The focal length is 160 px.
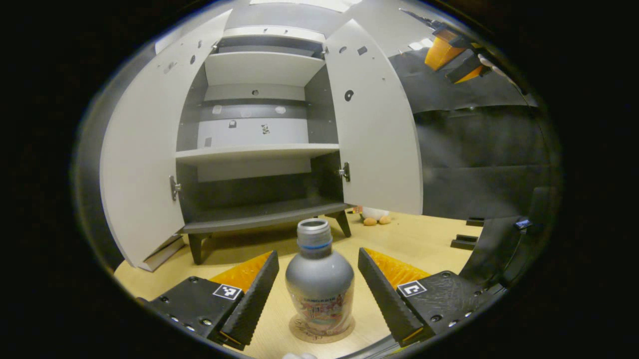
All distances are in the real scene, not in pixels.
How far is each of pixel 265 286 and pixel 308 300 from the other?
3.6 centimetres

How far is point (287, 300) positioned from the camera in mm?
210

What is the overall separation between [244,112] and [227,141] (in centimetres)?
16.0

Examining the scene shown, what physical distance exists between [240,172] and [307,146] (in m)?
0.310

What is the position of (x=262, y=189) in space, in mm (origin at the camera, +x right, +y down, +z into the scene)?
(-220, 35, 591)

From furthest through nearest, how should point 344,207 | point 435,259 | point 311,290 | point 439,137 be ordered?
1. point 439,137
2. point 344,207
3. point 435,259
4. point 311,290

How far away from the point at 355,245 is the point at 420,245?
7.72 inches

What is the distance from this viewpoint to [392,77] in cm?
24.3

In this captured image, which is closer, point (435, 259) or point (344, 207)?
point (435, 259)

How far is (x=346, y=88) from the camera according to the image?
0.384 m

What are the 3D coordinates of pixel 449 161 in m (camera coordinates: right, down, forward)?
(0.784, -0.137, 0.714)

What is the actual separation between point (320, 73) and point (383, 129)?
1.498 feet

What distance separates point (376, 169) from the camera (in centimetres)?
34.3

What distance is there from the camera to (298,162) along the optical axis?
26.06 inches

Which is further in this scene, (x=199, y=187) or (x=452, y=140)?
(x=452, y=140)

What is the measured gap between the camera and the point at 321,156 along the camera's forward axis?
0.574m

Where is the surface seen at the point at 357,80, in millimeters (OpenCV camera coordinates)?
(103, -307, 336)

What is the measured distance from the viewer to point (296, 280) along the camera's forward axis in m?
0.100

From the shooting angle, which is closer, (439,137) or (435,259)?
(435,259)

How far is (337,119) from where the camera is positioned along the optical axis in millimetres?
454

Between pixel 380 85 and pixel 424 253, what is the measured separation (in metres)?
0.482

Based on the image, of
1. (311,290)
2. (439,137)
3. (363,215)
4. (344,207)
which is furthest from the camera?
(439,137)

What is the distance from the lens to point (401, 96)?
0.242 metres
